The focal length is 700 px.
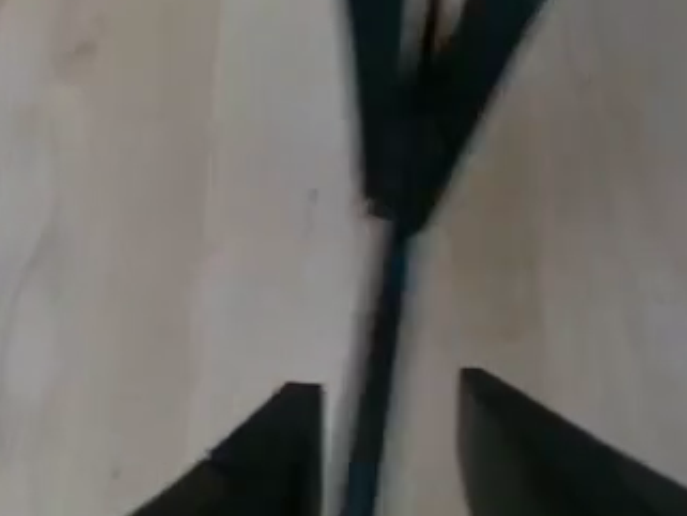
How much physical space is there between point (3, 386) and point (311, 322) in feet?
0.324

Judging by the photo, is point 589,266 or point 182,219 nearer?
point 589,266

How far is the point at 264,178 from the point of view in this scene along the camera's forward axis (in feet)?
0.661

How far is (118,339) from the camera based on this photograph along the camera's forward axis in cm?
19.8

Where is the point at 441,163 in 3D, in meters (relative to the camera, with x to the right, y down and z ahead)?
(0.015, -0.015, 0.111)

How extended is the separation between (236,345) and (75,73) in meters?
0.121

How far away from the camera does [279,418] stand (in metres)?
0.086

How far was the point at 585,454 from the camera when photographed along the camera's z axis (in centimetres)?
7.6

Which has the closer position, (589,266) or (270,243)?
(589,266)

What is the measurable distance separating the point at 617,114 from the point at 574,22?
3.1 centimetres

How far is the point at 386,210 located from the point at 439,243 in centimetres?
6.8

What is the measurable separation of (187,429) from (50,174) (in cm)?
10.2

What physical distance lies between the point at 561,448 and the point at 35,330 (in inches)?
6.90

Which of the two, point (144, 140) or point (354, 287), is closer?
point (354, 287)

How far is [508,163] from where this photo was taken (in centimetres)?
18.1

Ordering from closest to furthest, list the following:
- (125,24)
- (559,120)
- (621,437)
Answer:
(621,437) < (559,120) < (125,24)

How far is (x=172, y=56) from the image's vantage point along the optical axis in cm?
22.8

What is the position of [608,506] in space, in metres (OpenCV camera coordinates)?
(0.025, 0.023, 0.064)

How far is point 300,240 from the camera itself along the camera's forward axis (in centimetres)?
19.1

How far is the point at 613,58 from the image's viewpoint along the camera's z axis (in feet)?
0.600

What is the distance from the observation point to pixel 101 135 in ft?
0.741

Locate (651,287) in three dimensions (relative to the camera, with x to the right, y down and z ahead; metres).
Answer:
(0.071, 0.007, 0.161)

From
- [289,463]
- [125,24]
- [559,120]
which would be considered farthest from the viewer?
[125,24]
